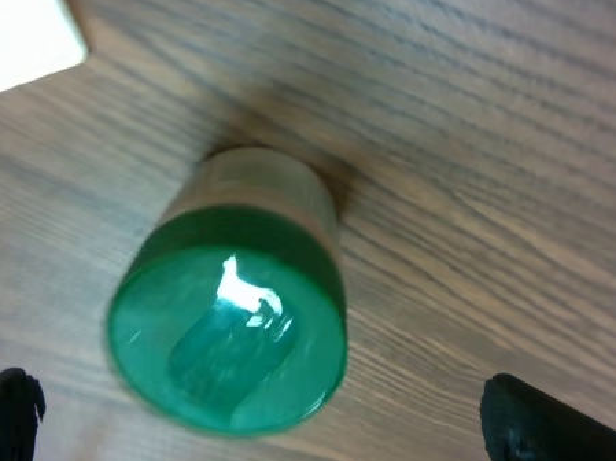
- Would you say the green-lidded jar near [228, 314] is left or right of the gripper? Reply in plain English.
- Horizontally, the green-lidded jar near [228, 314] is offset from the gripper to the left.
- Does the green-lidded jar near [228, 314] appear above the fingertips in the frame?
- Yes.
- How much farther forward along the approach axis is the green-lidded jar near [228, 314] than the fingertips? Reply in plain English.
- The gripper's remaining advance to be level with the green-lidded jar near [228, 314] is 2.2 cm.
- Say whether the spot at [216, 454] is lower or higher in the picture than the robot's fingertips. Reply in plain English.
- In the picture, the spot at [216, 454] appears lower than the robot's fingertips.
